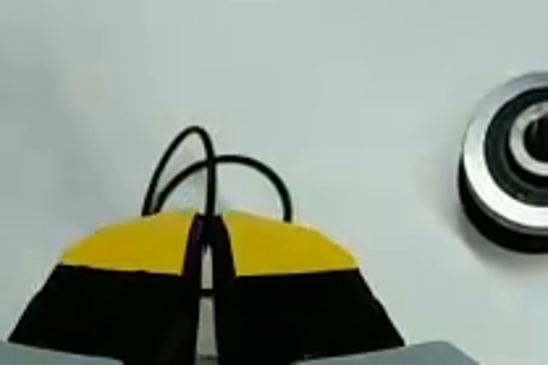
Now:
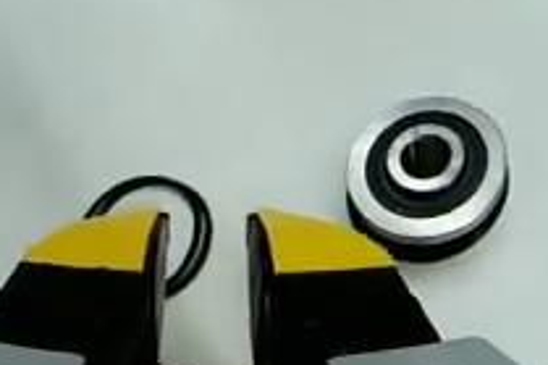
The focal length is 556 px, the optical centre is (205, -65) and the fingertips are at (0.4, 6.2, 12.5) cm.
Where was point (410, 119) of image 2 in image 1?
[531, 95]
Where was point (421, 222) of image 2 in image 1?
[544, 210]
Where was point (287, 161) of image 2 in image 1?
[379, 140]
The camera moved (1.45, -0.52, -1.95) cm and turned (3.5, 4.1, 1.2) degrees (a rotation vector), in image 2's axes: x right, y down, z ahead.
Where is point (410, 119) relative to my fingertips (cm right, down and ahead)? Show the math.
In image 1: (531, 95)
Lens distortion: too large to triangulate
Depth ≈ 13.1 cm
Right of the camera ≈ 5.3 cm
Down from the camera ≈ 4.7 cm
From the fingertips = (right, down, depth) − fingertips = (5.3, 4.7, 13.1) − (0.4, 6.2, 12.5) = (4.9, -1.5, 0.6) cm
Would the fingertips close on that exact spot? maybe
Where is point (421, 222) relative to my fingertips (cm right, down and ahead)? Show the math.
In image 1: (544, 210)
Lens distortion: too large to triangulate
Depth ≈ 10.9 cm
Right of the camera ≈ 5.0 cm
Down from the camera ≈ 6.6 cm
From the fingertips = (right, down, depth) − fingertips = (5.0, 6.6, 10.9) − (0.4, 6.2, 12.5) = (4.6, 0.4, -1.6) cm
Would the fingertips close on that exact spot? maybe
